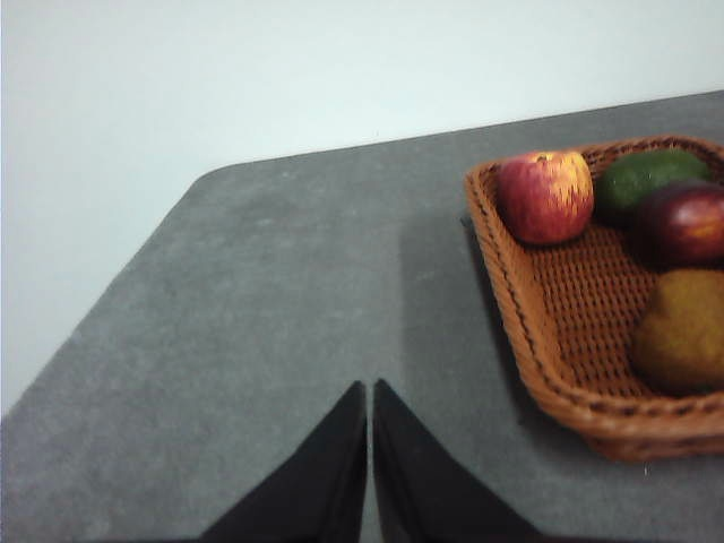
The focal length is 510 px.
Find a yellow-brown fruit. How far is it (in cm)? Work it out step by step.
Location: (681, 328)
Opposite edges: (677, 269), (677, 391)
Apparent span = 391 - 269 = 122 px
Actual span ≈ 6.4 cm
Depth = focal length * actual span / apparent span = 510 * 6.4 / 122 = 26.8 cm
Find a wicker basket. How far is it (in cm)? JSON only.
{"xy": [532, 328], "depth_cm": 25.5}
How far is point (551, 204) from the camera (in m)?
0.371
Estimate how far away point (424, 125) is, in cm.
71.9
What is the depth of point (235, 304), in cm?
43.0
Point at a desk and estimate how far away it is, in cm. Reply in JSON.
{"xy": [261, 294], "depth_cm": 43.5}
